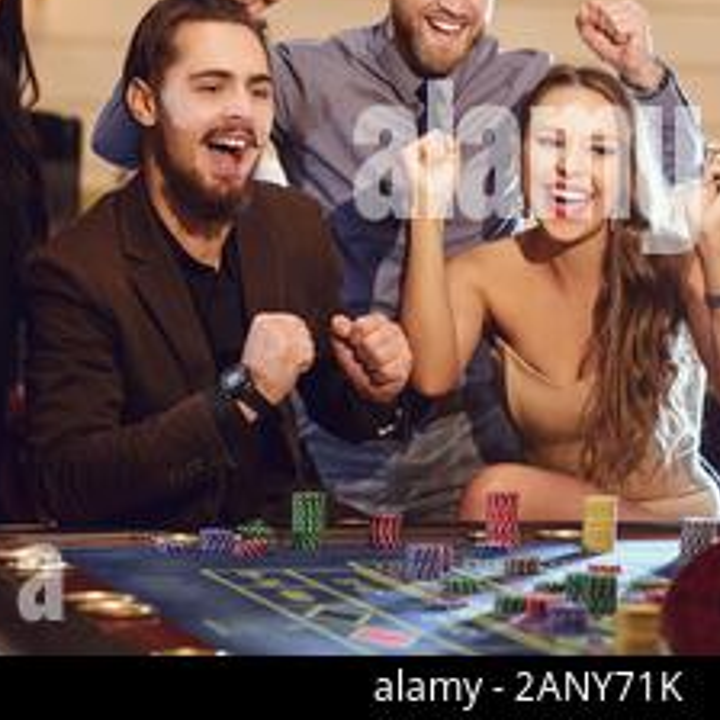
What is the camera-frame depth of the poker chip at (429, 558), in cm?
218.0
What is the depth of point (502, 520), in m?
2.446
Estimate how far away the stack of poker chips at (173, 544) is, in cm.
233.4
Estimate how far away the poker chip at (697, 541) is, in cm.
237.3
